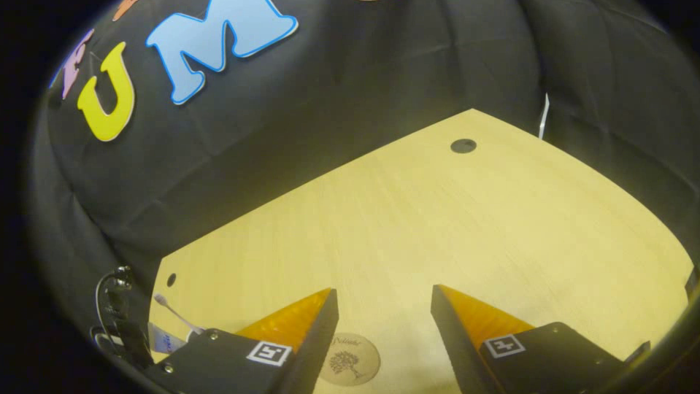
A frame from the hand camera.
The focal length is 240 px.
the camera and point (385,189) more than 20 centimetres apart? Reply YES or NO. YES
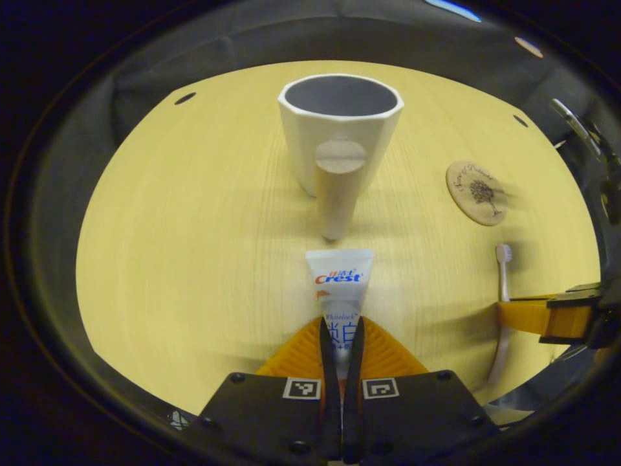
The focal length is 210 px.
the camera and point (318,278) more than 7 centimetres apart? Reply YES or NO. YES
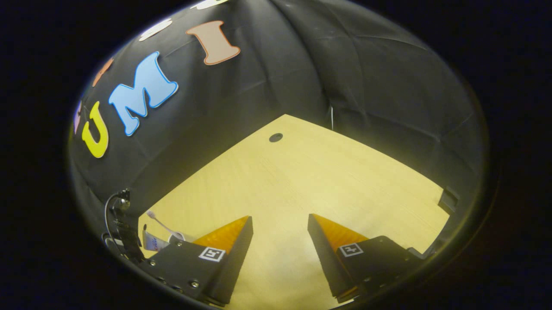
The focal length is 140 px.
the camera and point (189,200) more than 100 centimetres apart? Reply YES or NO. NO
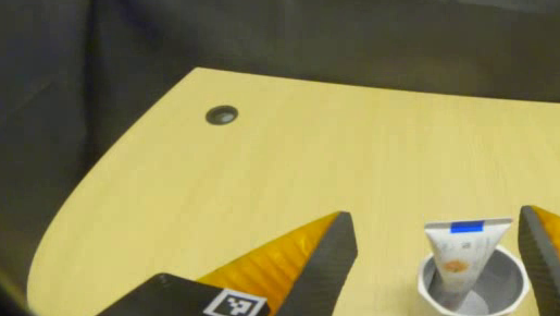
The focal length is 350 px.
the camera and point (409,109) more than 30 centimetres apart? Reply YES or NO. YES
